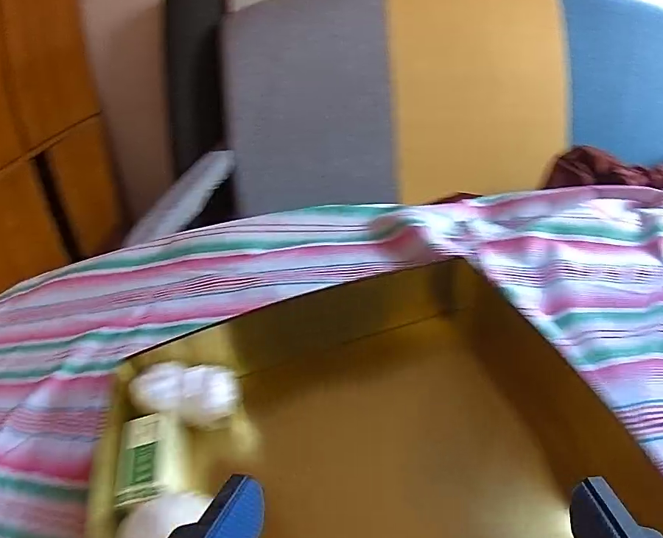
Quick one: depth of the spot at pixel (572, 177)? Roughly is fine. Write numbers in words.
sixty-five centimetres
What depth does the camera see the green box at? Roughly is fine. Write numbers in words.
twenty-four centimetres
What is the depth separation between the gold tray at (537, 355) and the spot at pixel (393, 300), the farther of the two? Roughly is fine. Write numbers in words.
nine centimetres
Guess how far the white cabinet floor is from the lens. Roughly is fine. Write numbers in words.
not found
